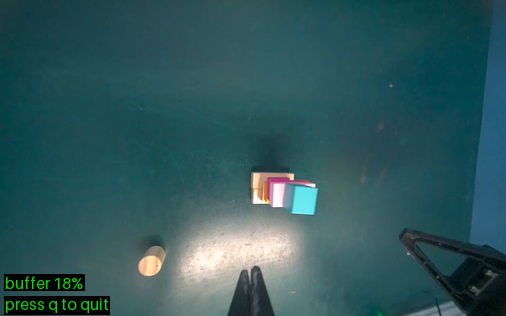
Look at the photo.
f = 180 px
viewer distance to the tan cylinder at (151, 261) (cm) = 25.4
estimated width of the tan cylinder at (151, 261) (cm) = 2.9
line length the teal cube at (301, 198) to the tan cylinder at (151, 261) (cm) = 22.5
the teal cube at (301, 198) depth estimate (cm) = 20.0
